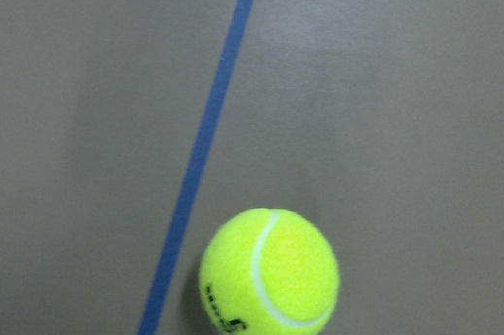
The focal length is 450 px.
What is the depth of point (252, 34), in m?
0.28
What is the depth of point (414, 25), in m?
0.29
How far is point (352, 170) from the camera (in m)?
0.28
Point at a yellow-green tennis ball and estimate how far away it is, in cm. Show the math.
Pixel: (268, 269)
Endpoints: (200, 280), (339, 280)
Size in pixels = 339 − 200 = 139 px
True size ≈ 6.7 cm
Depth = focal length × true size / size in pixels = 450 × 6.7 / 139 = 21.7 cm
